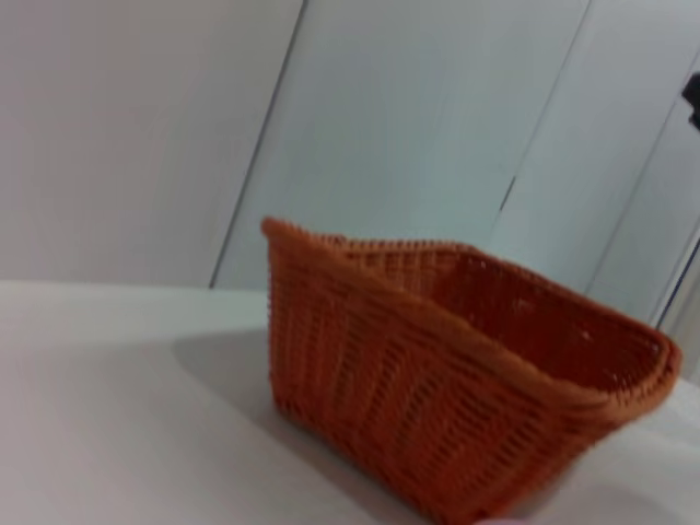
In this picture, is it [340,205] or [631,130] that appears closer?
[340,205]

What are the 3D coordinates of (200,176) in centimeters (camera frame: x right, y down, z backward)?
(-11.0, -6.9, -52.0)

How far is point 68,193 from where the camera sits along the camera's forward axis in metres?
0.453

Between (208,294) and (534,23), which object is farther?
(534,23)

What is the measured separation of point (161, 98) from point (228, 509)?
0.282 m

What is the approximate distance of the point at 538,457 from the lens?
32.4 cm

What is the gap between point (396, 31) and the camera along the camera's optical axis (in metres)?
0.579

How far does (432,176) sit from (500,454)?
429mm

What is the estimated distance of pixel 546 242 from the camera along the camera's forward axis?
0.967 metres

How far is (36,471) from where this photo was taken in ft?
0.963

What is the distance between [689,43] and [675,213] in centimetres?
38.7

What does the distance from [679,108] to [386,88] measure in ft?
2.337

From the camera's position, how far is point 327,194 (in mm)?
618

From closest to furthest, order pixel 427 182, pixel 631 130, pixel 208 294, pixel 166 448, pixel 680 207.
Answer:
pixel 166 448, pixel 208 294, pixel 427 182, pixel 631 130, pixel 680 207

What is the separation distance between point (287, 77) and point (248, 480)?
316mm

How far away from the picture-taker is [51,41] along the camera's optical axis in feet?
1.285

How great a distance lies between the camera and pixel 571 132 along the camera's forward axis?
2.896 ft

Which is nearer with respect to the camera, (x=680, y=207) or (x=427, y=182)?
(x=427, y=182)

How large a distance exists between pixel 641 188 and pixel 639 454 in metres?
0.621

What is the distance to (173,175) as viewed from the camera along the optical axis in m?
0.503

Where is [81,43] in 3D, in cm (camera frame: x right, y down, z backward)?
(-15.6, -13.3, -40.3)

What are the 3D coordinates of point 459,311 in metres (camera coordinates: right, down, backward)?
(0.111, 0.043, -0.630)

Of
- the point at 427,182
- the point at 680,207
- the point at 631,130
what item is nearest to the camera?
the point at 427,182
